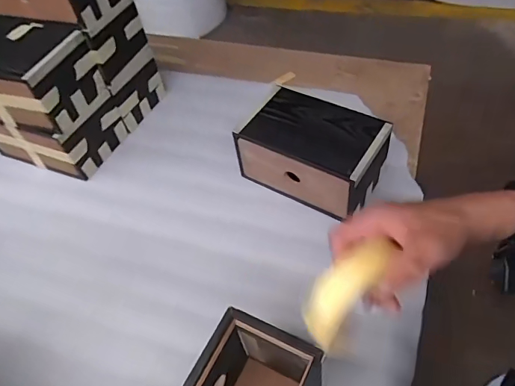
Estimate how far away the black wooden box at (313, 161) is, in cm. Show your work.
Opposite edges: (237, 130), (375, 186)
True span ~ 24.6 cm
Apparent span = sqrt((375 - 237)**2 + (186 - 130)**2) = 149 px
Focal length ~ 420 px
Distance from the camera = focal length * true span / apparent span = 420 * 24.6 / 149 = 69.3 cm
